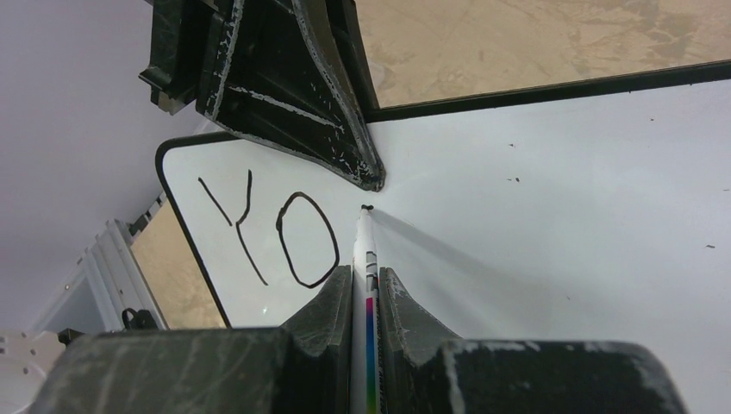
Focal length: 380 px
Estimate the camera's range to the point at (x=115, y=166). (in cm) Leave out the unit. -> 57.6
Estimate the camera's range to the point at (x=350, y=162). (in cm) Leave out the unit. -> 17.5
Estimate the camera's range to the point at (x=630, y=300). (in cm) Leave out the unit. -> 16.0
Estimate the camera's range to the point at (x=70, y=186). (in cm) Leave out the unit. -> 55.0
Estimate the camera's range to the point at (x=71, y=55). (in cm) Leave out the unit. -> 46.0
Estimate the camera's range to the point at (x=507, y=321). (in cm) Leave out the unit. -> 18.8
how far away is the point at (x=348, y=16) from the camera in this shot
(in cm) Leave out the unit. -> 15.3
